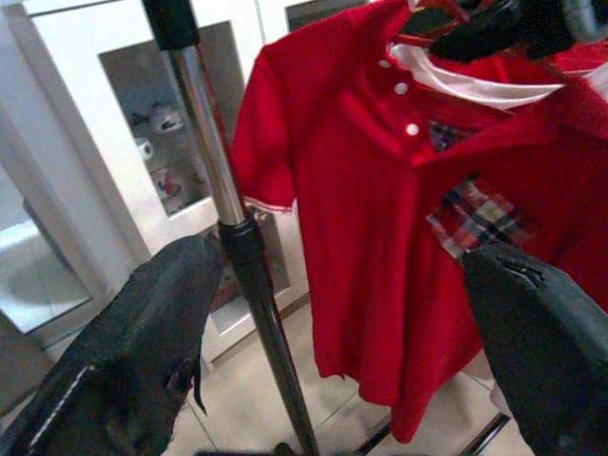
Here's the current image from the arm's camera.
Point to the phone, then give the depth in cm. Phone not found.
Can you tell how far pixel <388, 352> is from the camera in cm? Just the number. 56.8
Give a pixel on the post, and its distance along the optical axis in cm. <228, 209>, 26.3 cm
